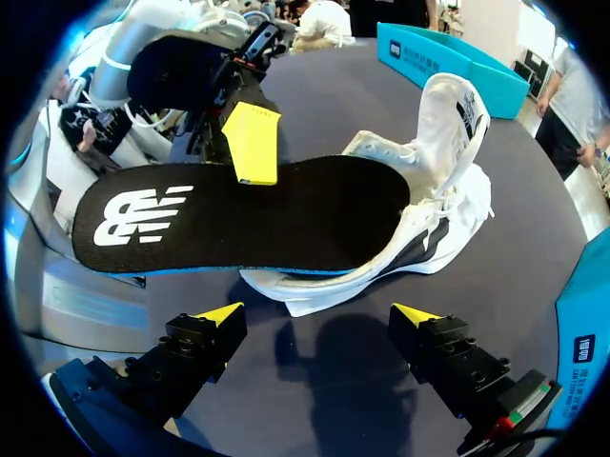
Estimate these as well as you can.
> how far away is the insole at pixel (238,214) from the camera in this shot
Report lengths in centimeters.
The depth is 8.6 centimeters.
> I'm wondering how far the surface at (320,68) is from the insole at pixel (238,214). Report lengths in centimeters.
Somewhere around 59.2 centimeters.
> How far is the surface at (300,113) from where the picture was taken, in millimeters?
336 millimeters from the camera.
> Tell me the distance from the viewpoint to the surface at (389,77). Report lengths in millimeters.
375 millimeters or so.
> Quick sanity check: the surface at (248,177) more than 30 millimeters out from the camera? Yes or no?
Yes.
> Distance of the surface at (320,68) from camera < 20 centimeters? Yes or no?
No.
